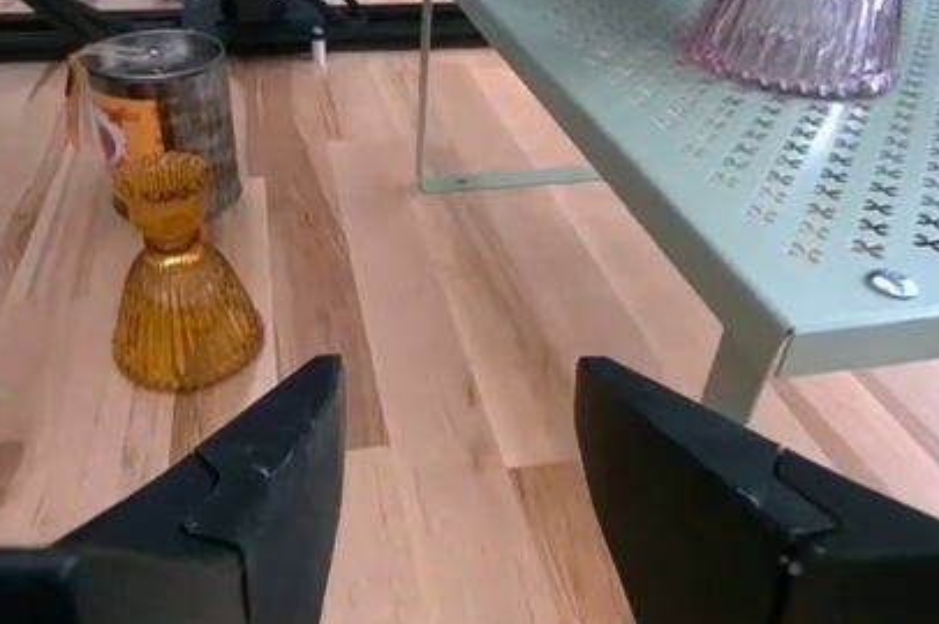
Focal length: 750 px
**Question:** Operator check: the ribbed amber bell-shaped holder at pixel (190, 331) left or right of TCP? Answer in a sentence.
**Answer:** Compared with the jaws, the ribbed amber bell-shaped holder at pixel (190, 331) is off to the left.

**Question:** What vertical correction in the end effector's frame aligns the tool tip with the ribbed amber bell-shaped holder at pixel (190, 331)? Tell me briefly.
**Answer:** Move the gripper 8.8 cm down.

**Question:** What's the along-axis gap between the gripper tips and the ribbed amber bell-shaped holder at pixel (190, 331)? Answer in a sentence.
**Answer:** Along where the gripper points, the separation between its tips and the ribbed amber bell-shaped holder at pixel (190, 331) is 20.0 cm.

